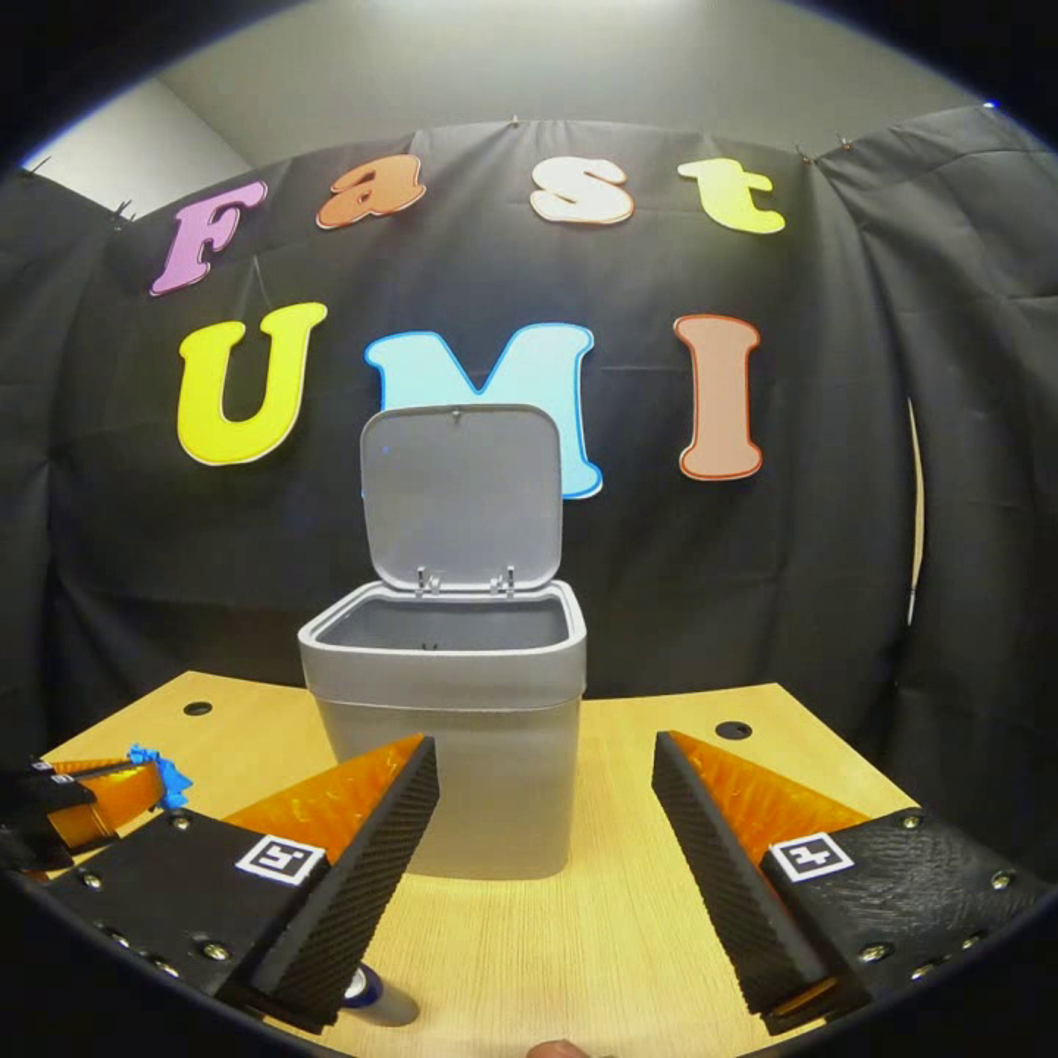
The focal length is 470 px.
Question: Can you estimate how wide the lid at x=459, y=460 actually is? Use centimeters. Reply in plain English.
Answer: The lid at x=459, y=460 is approximately 19.0 cm in width.

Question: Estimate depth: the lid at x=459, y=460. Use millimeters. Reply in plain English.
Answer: The lid at x=459, y=460 sits 424 mm from the camera.

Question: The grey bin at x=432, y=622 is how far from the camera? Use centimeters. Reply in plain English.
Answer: The grey bin at x=432, y=622 is at a depth of 46.6 cm.

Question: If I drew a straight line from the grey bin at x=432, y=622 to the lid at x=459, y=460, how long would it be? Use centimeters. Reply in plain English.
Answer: The Euclidean distance from the grey bin at x=432, y=622 to the lid at x=459, y=460 measures 18.7 cm.

